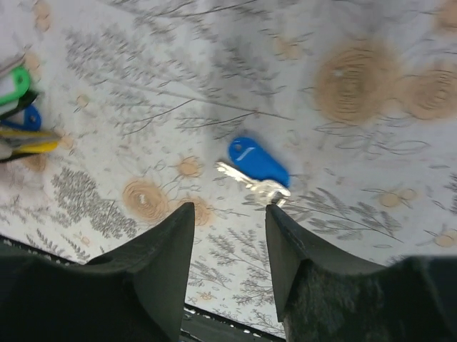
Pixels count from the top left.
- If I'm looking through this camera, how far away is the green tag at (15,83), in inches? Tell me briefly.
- The estimated depth of the green tag at (15,83) from the camera is 7.7 in.
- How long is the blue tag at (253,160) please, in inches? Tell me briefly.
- Along its longest axis, the blue tag at (253,160) measures 1.5 in.
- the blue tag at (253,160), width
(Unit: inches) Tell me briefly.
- The real width of the blue tag at (253,160) is roughly 0.8 in.
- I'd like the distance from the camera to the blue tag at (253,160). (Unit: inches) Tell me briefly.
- From the lens, the blue tag at (253,160) is about 7.3 in away.
